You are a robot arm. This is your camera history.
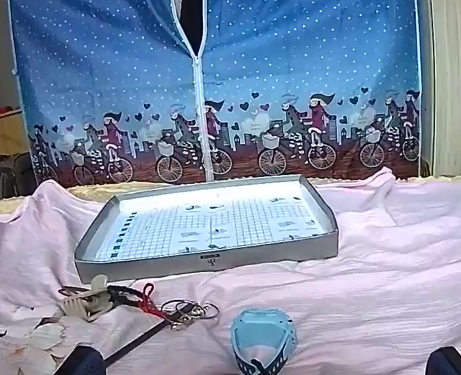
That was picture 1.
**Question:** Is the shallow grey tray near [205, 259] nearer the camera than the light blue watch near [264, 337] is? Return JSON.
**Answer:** {"estimate": false}

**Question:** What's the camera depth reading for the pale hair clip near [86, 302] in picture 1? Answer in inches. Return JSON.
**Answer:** {"estimate_in": 14.3}

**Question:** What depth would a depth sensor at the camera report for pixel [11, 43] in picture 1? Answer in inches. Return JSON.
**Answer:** {"estimate_in": 51.3}

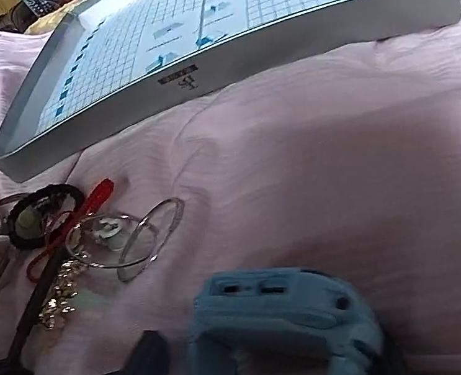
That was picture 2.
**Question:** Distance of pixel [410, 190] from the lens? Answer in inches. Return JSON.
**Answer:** {"estimate_in": 4.8}

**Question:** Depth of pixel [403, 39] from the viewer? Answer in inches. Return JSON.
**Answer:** {"estimate_in": 6.9}

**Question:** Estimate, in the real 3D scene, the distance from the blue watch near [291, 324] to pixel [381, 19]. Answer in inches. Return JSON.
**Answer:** {"estimate_in": 6.4}

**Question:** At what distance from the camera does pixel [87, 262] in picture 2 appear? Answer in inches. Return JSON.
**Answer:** {"estimate_in": 6.5}

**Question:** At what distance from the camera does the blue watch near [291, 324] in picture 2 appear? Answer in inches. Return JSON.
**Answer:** {"estimate_in": 3.3}

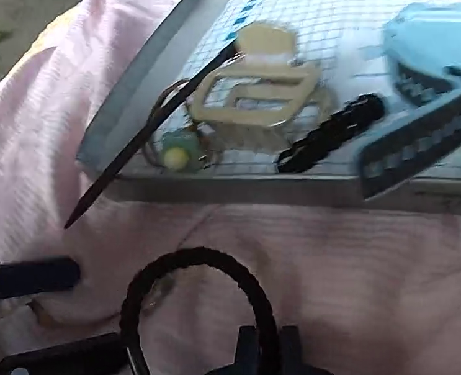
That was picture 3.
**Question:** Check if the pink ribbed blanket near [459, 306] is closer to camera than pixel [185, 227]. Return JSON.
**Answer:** {"estimate": true}

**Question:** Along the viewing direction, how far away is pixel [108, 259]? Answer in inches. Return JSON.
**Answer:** {"estimate_in": 7.2}

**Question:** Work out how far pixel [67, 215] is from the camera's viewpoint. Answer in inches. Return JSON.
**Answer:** {"estimate_in": 8.2}

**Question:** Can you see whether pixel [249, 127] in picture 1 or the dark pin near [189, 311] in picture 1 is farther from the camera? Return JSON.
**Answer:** {"estimate": "pixel [249, 127] in picture 1"}

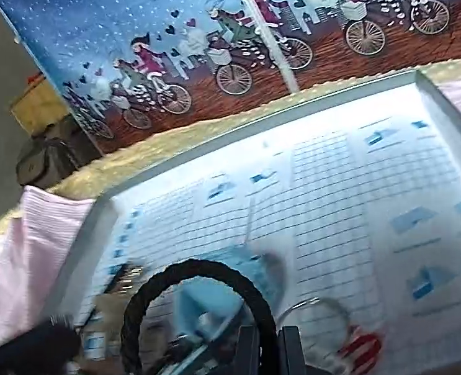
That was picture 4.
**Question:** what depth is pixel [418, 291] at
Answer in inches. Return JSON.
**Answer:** {"estimate_in": 6.9}

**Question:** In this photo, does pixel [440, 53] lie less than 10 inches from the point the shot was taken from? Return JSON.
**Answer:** {"estimate": false}

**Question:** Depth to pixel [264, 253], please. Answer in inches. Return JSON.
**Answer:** {"estimate_in": 10.0}

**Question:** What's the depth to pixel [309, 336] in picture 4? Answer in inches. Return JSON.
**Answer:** {"estimate_in": 7.4}

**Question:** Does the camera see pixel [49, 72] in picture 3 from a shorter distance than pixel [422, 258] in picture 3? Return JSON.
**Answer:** {"estimate": false}

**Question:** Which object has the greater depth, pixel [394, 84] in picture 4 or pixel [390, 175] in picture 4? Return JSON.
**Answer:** {"estimate": "pixel [394, 84] in picture 4"}

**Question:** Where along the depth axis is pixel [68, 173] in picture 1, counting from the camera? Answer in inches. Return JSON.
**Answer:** {"estimate_in": 55.6}

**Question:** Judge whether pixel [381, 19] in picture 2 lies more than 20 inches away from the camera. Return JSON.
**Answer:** {"estimate": false}

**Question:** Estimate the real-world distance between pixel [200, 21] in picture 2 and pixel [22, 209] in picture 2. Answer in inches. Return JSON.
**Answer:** {"estimate_in": 7.4}

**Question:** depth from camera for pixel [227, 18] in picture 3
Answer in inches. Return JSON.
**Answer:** {"estimate_in": 11.5}

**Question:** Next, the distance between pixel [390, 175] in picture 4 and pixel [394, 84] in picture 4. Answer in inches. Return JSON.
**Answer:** {"estimate_in": 3.8}

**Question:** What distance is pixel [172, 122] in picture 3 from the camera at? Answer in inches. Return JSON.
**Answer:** {"estimate_in": 9.2}

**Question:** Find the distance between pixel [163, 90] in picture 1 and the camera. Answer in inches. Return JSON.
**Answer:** {"estimate_in": 49.9}

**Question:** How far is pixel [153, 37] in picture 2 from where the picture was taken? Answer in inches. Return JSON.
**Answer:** {"estimate_in": 11.8}

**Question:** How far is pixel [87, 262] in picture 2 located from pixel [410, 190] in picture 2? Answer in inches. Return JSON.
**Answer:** {"estimate_in": 5.5}

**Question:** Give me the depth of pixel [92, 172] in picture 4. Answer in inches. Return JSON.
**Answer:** {"estimate_in": 21.5}

